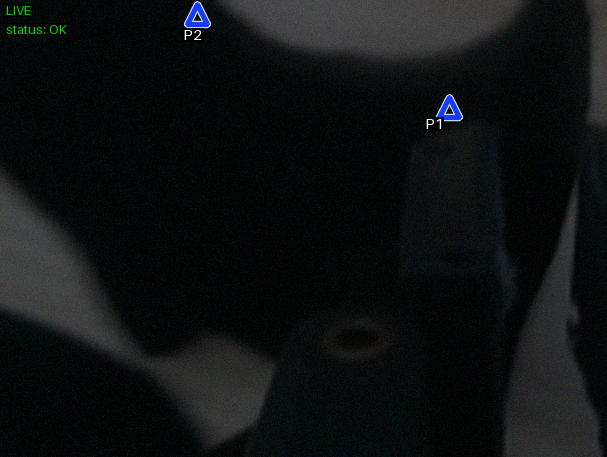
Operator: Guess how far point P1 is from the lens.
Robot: About 233 mm.
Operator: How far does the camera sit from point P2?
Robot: About 256 mm.
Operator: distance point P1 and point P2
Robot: About 78 mm.
